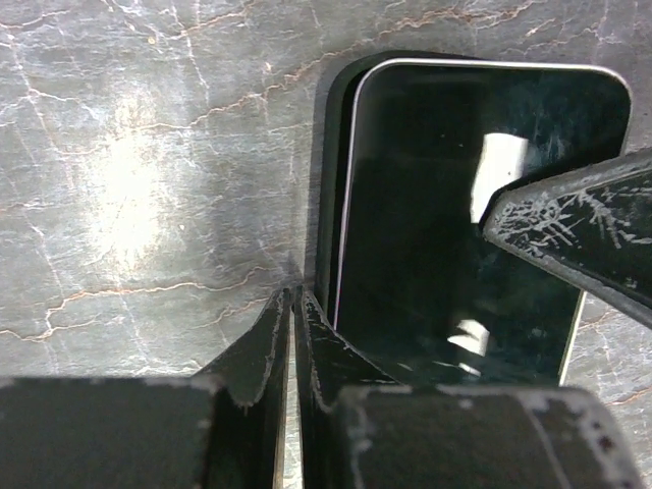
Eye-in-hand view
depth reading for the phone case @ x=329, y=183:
5 in
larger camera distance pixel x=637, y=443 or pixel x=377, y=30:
Pixel x=637, y=443
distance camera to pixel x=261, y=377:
3 in
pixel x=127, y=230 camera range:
5 in
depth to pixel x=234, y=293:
6 in
